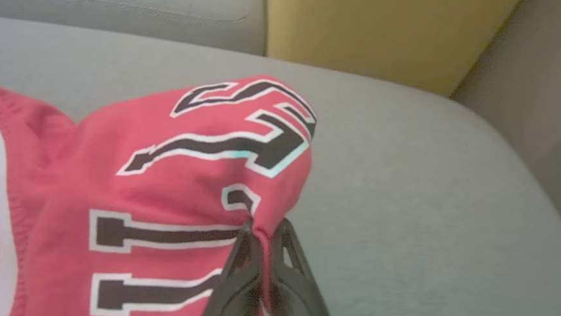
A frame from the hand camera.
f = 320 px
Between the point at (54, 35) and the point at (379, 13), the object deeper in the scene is the point at (379, 13).
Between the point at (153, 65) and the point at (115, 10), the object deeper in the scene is the point at (115, 10).
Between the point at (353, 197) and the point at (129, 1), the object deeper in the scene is the point at (129, 1).
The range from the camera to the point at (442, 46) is 18.8 in.
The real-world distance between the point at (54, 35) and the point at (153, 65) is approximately 4.4 in.
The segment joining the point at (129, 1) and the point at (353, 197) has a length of 17.9 in.
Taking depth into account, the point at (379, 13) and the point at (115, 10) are 14.7 in apart.
